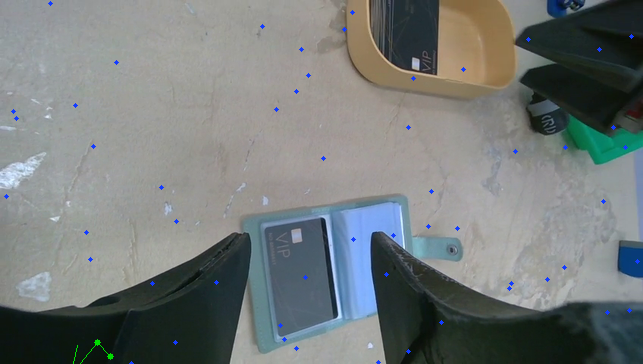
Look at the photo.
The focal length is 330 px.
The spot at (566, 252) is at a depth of 43.8 cm.
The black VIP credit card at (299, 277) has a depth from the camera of 26.2 cm.
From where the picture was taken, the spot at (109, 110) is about 21.8 cm away.
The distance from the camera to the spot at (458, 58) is 36.1 cm.
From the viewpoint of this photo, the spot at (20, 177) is 19.6 cm away.
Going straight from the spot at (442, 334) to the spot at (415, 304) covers 1.8 cm.
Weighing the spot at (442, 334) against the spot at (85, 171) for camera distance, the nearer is the spot at (442, 334).
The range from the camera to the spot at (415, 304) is 7.9 cm.
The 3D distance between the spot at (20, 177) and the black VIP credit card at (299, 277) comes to 19.4 cm.
